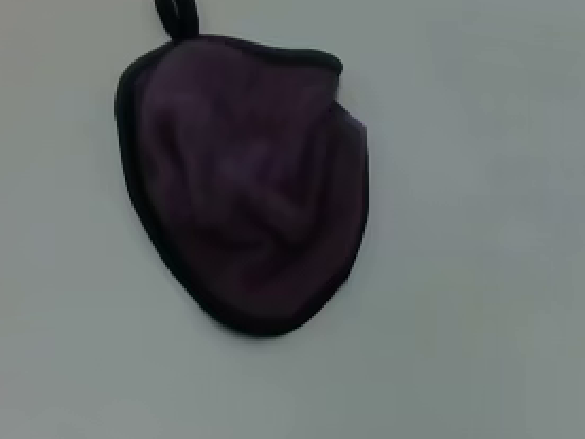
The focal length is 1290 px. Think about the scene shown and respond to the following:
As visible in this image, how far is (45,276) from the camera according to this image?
571 millimetres

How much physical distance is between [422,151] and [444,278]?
0.072 meters

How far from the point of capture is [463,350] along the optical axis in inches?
21.92

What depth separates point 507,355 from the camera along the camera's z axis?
556mm

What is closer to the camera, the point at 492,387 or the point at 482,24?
the point at 492,387

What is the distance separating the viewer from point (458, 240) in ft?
1.937

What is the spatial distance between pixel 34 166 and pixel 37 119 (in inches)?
1.09

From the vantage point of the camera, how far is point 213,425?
1.742ft

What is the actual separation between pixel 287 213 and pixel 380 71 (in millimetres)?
112

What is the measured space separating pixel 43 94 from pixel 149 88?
54 millimetres

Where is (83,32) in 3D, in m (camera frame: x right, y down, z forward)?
(-0.103, -0.092, 0.654)

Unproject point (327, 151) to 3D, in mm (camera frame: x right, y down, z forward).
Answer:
(16, -31, 596)

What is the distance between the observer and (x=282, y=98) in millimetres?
612

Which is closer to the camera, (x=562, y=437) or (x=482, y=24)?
(x=562, y=437)

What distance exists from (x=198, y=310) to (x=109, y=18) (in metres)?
0.177

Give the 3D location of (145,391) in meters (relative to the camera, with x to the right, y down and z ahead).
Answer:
(-0.062, 0.072, 0.539)

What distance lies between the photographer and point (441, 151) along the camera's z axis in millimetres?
620

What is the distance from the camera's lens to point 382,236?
1.935 feet

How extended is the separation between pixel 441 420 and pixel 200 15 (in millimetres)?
252

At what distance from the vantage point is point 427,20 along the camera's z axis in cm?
67.0
